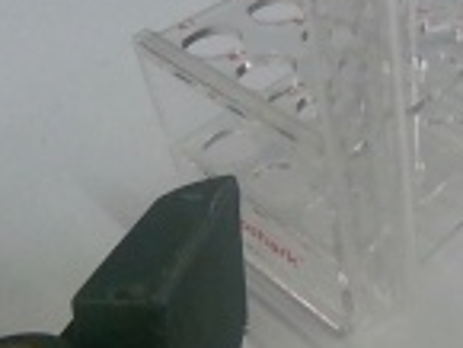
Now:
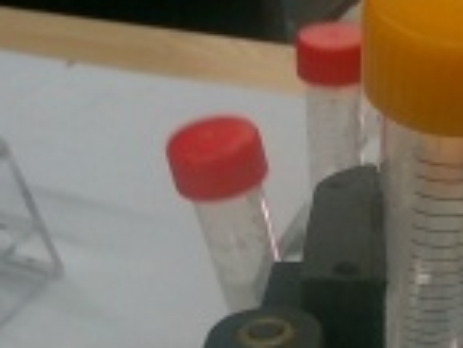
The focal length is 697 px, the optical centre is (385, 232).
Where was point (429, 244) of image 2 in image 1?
moved
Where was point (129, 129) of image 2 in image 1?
out of view
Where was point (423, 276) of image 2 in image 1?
moved
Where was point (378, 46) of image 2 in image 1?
moved
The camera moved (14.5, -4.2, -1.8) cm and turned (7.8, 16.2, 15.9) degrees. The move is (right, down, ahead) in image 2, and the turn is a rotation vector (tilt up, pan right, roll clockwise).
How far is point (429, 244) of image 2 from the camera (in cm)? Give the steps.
In image 1: it moved, so can't triangulate
Estimated depth ≈ 8.0 cm
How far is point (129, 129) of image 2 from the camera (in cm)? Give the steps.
In image 1: out of view, so can't triangulate
Estimated depth ≈ 41.5 cm
